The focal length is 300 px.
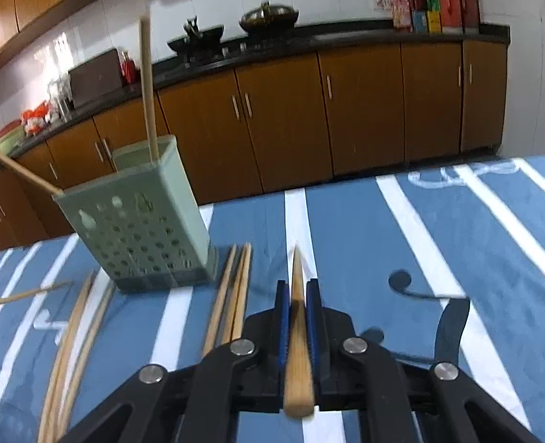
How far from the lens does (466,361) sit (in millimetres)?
171

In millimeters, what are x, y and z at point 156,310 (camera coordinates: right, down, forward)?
(-124, 94, 286)

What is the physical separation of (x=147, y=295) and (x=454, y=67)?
1.65 m

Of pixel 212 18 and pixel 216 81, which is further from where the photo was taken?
pixel 212 18

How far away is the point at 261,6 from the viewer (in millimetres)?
1203

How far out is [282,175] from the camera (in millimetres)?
1515

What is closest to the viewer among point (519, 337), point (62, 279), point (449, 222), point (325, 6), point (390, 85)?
point (519, 337)

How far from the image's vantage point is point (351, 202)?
371 mm

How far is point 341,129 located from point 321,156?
172mm

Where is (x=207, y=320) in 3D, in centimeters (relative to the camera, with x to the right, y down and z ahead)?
(-6.2, 9.3, 26.5)

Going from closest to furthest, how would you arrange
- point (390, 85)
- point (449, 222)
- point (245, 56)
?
point (449, 222) → point (245, 56) → point (390, 85)

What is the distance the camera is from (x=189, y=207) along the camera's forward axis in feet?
0.90

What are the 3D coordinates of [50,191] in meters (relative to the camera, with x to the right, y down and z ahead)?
(-0.215, -0.028, 0.225)

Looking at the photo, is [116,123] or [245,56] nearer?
[245,56]

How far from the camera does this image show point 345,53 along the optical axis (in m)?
1.16

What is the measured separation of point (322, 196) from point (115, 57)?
185.5cm

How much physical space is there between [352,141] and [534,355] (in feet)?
4.56

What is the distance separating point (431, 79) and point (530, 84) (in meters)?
0.63

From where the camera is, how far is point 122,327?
0.27 m

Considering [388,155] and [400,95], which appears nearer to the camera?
[400,95]

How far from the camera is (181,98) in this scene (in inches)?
48.75

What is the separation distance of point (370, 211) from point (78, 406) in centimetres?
39.3

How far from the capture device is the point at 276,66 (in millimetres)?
1190
